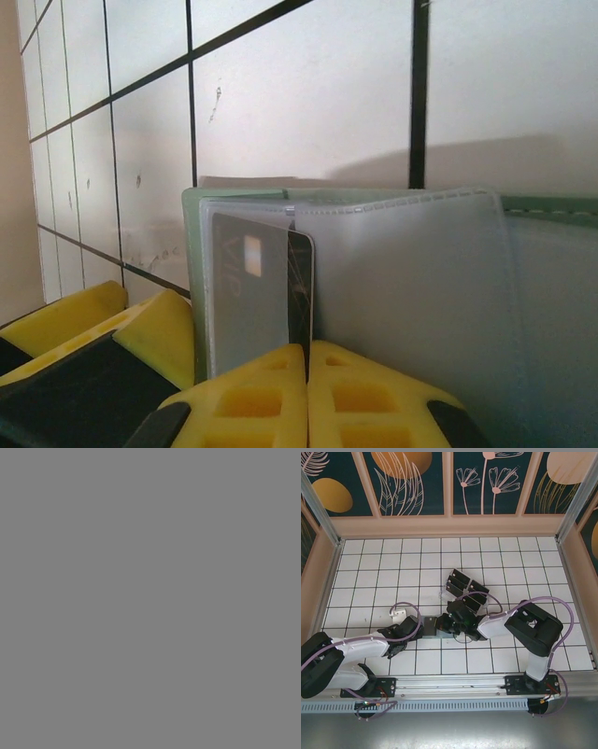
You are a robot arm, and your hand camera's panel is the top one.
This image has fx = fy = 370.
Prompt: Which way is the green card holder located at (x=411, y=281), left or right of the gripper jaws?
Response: right

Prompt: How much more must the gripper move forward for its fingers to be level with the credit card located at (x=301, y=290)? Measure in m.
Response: 0.019

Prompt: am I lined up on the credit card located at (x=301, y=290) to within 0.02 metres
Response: yes

